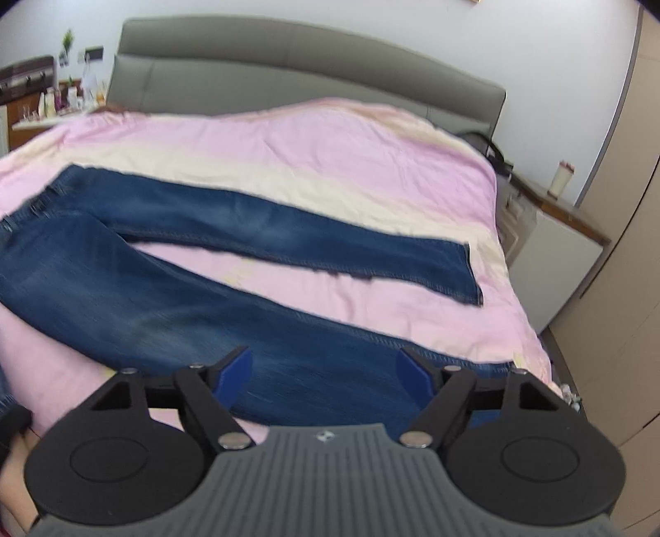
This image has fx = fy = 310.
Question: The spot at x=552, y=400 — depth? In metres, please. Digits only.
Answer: 0.064

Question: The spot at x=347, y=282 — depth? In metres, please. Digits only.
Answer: 0.476

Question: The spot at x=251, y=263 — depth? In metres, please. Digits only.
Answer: 0.458

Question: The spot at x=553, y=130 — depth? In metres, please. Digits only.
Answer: 1.050

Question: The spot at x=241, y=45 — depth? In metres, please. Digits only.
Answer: 0.932

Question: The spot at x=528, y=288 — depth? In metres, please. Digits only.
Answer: 1.137

